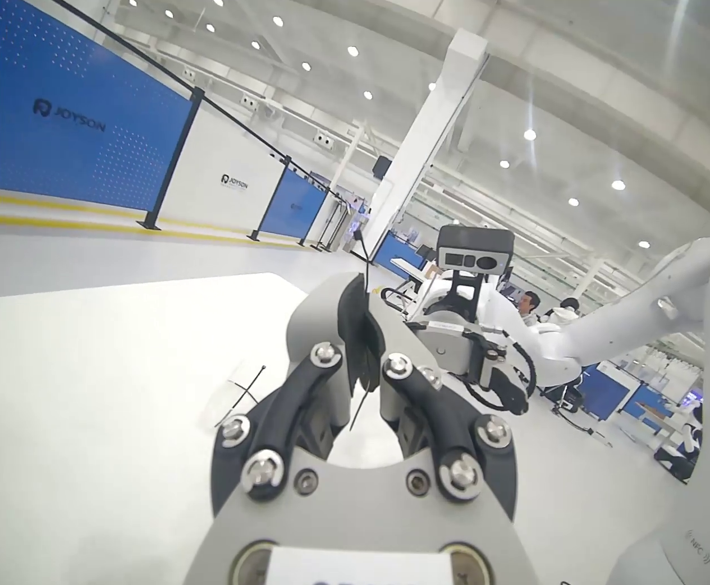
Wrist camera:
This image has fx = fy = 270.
### I'd like to know the distance between the surface at (x=544, y=220) and the surface at (x=272, y=253). Measure in feet. A rough figure will do.
16 feet.

### The surface at (x=544, y=93) is further than the surface at (x=133, y=448) by how much, in feet? A rough figure will do.
11 feet.

### Which one's further back, the surface at (x=325, y=328) or the surface at (x=544, y=220)?
The surface at (x=544, y=220).

